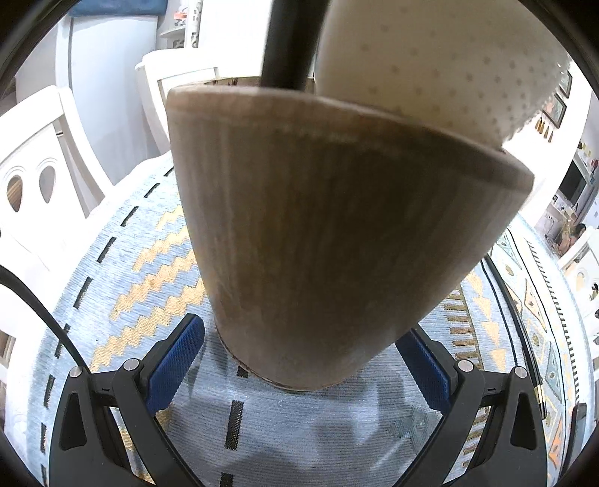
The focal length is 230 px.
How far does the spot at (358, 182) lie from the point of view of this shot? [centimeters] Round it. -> around 3 centimeters
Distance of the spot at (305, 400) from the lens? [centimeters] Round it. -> around 10 centimeters
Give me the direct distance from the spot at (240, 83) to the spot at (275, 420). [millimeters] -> around 150 millimeters
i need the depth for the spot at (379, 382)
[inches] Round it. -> around 4 inches
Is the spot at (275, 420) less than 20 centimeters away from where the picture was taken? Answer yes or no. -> yes
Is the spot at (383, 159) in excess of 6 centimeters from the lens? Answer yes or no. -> no
